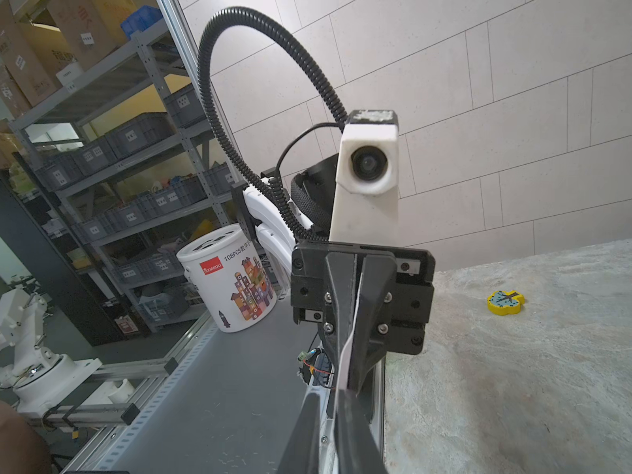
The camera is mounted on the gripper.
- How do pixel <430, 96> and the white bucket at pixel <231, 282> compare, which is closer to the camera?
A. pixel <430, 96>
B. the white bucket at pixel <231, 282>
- A. pixel <430, 96>
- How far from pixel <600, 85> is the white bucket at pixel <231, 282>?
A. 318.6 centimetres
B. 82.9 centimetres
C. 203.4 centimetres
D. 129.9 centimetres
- B. 82.9 centimetres
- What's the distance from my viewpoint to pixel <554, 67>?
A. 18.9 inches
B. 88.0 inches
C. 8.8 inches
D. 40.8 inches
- A. 18.9 inches
